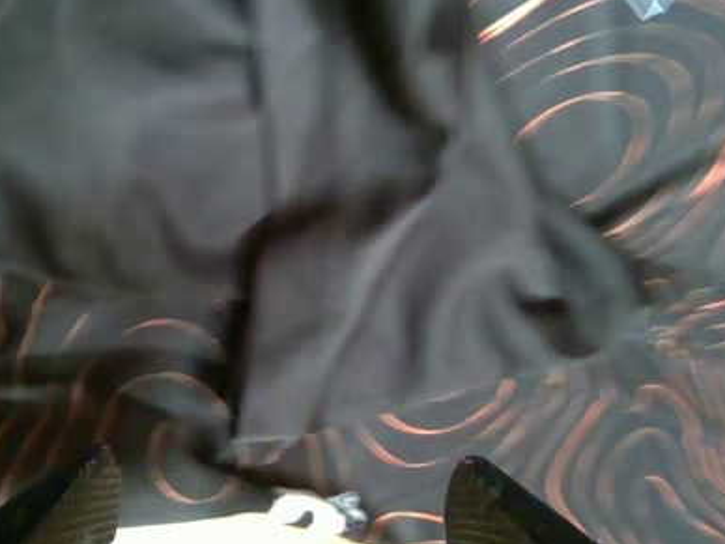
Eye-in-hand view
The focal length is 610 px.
In the wrist view, the vertical jog that puts the tool tip in line with the black fabric at (312, 214) is 1.2cm up.
The TCP must translate sideways to align with the black fabric at (312, 214), by 0.7cm to the right.
The approach depth from the fingertips to the black fabric at (312, 214) is about 8.3cm.
